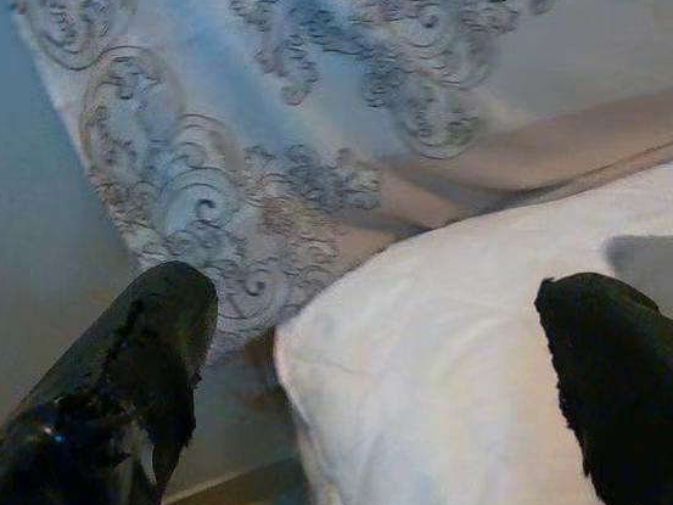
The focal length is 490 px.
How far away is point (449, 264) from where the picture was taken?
1.577 ft

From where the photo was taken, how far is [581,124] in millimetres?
536

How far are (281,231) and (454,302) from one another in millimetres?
166

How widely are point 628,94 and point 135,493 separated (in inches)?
24.29

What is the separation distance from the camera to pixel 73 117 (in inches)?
16.88

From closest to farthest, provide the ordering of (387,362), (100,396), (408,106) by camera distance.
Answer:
(100,396), (387,362), (408,106)

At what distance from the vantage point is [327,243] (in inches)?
18.92

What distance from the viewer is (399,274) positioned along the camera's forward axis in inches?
18.89

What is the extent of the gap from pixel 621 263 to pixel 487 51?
27.4 centimetres

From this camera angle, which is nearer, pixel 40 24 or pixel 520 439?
pixel 520 439

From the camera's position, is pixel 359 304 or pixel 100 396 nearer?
pixel 100 396

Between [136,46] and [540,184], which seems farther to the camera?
[540,184]

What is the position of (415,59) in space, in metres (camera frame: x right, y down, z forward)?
(0.074, -0.184, 0.473)

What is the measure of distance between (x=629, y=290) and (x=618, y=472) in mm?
30

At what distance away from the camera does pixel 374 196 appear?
507 millimetres

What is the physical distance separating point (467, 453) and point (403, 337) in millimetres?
115

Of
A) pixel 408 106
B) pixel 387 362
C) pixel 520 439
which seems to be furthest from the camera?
pixel 408 106

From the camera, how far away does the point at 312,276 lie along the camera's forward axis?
465mm

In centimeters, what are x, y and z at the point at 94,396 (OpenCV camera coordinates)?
(-3.0, 1.7, 6.1)

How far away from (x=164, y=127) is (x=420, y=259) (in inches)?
10.49

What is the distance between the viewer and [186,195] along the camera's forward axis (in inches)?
17.25

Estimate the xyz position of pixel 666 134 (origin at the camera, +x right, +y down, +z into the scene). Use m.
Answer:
(0.363, -0.130, 0.547)

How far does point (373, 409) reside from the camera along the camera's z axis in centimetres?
37.6
